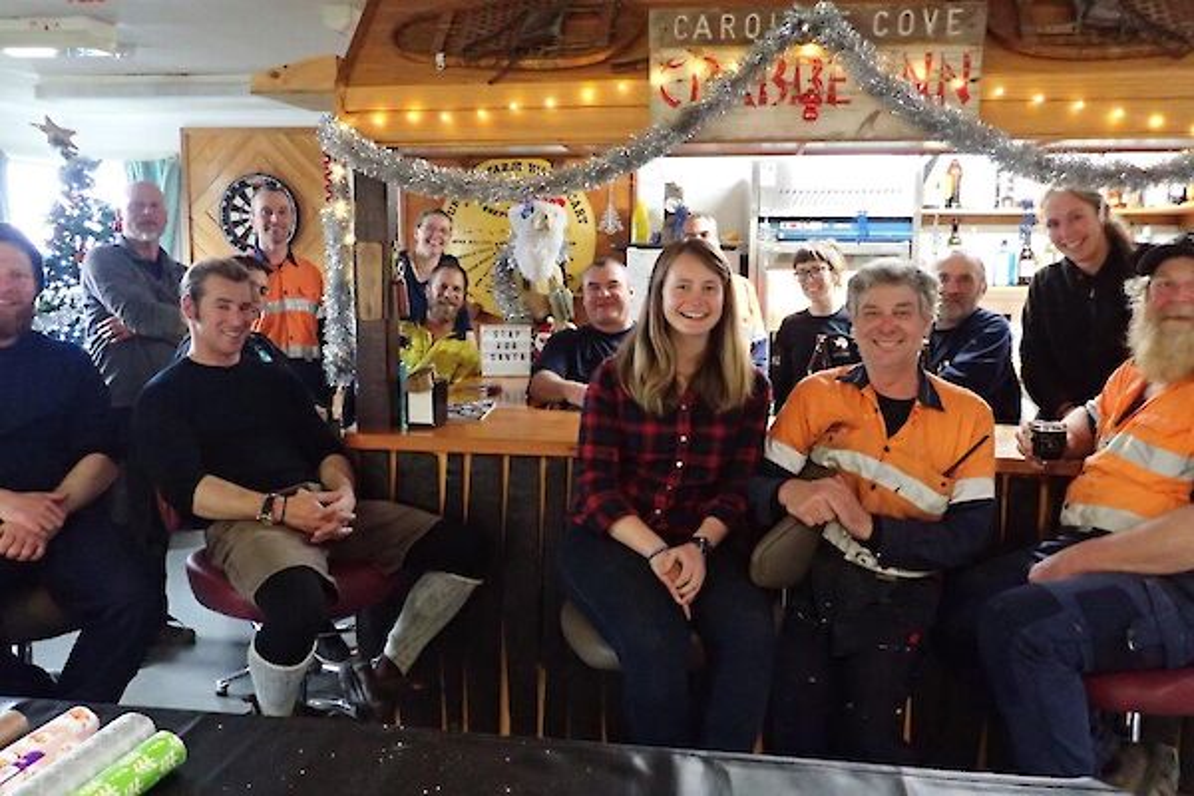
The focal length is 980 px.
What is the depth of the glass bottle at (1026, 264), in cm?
592.0
